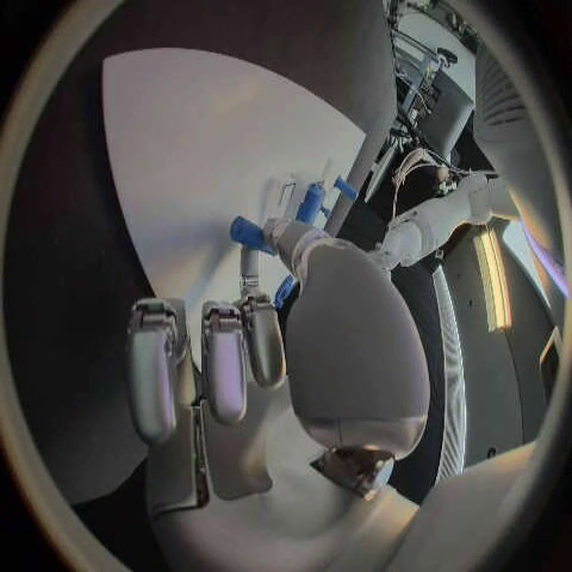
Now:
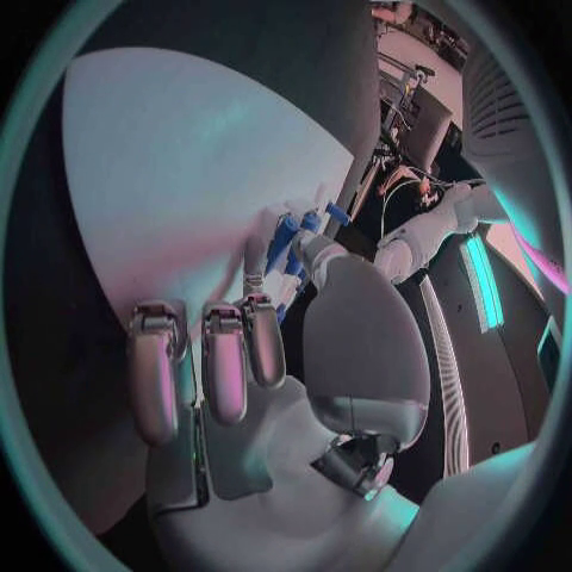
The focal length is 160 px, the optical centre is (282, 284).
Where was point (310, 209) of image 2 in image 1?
[316, 181]
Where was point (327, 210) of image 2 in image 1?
[336, 185]
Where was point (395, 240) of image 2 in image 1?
[405, 222]
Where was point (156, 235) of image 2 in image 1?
[178, 199]
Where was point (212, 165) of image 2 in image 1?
[226, 141]
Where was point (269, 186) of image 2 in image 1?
[277, 159]
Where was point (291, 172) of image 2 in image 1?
[298, 147]
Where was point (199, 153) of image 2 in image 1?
[214, 131]
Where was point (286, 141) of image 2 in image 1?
[293, 119]
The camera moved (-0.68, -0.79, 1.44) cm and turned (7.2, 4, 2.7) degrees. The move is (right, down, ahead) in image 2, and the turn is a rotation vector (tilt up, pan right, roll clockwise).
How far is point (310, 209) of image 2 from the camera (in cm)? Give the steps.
In image 1: (316, 181)
Lens distortion: too large to triangulate
Depth by eye: about 15.6 cm
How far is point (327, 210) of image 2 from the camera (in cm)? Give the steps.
In image 1: (336, 185)
Lens distortion: too large to triangulate
Depth by eye: about 26.2 cm
